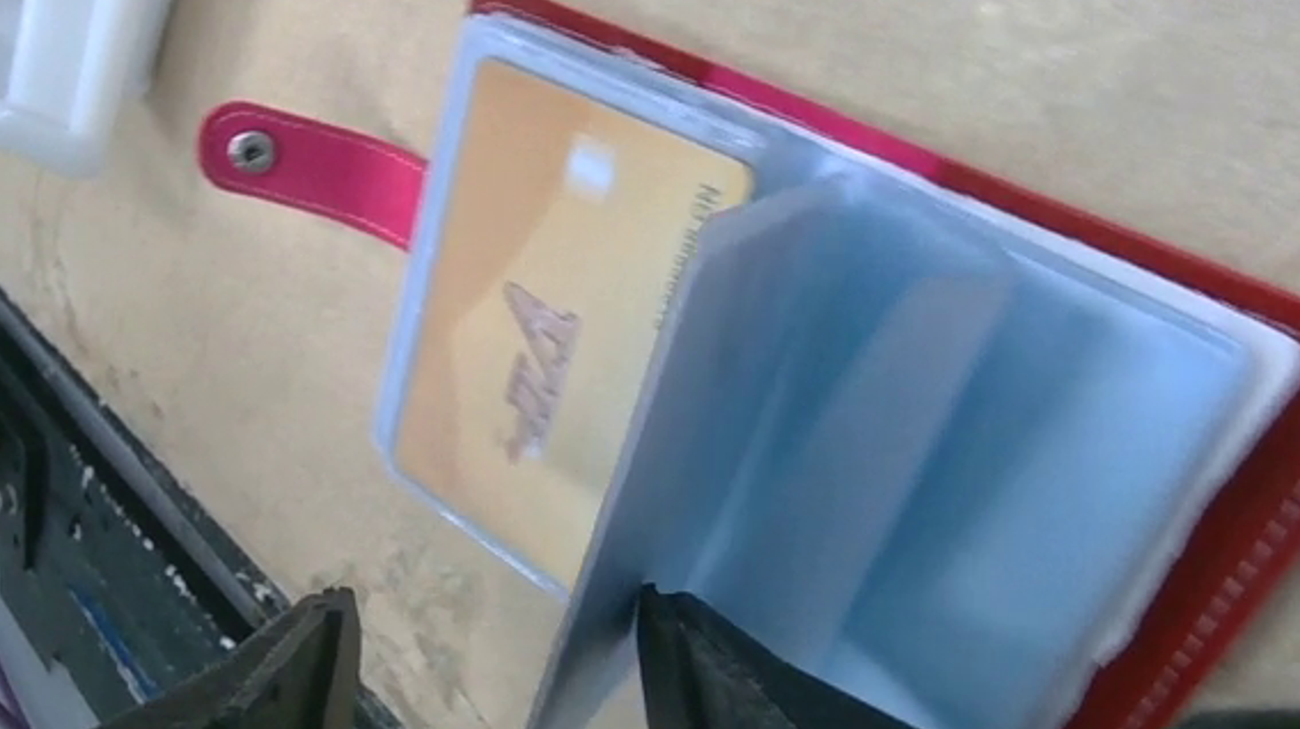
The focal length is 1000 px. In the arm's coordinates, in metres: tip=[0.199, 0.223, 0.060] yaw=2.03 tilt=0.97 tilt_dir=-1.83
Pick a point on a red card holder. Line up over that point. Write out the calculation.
Red card holder: at (276, 157)
Spot straight below the gripper: (709, 545)
Offset right in the picture ≈ -0.096 m
Offset up in the picture ≈ 0.073 m
Picture right, in the arm's axes = (cos(yaw), sin(yaw)) = (cos(2.03), sin(2.03)) = (-0.443, 0.896)
Picture up, in the arm's axes = (-sin(yaw), cos(yaw)) = (-0.896, -0.443)
Move = offset right · picture right + offset up · picture up = -0.096 · (-0.443, 0.896) + 0.073 · (-0.896, -0.443) = (-0.023, -0.118) m
Target = tip + move = (0.199, 0.223) + (-0.023, -0.118) = (0.176, 0.105) m
Distance to move = √((-0.023)² + (-0.118)²) = 0.120 m
Already lined up (within 0.02 m)? 0.120 ≥ 0.02, so no
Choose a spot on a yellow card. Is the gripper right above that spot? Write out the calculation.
Yellow card: at (585, 191)
Spot straight below the gripper: (709, 545)
Offset right in the picture ≈ -0.010 m
Offset up in the picture ≈ 0.064 m
Picture right, in the arm's axes = (cos(yaw), sin(yaw)) = (cos(2.03), sin(2.03)) = (-0.443, 0.896)
Picture up, in the arm's axes = (-sin(yaw), cos(yaw)) = (-0.896, -0.443)
Move = offset right · picture right + offset up · picture up = -0.010 · (-0.443, 0.896) + 0.064 · (-0.896, -0.443) = (-0.053, -0.037) m
Target = tip + move = (0.199, 0.223) + (-0.053, -0.037) = (0.146, 0.186) m
Distance to move = √((-0.053)² + (-0.037)²) = 0.065 m
Lined up (within 0.02 m)? 0.065 ≥ 0.02, so no
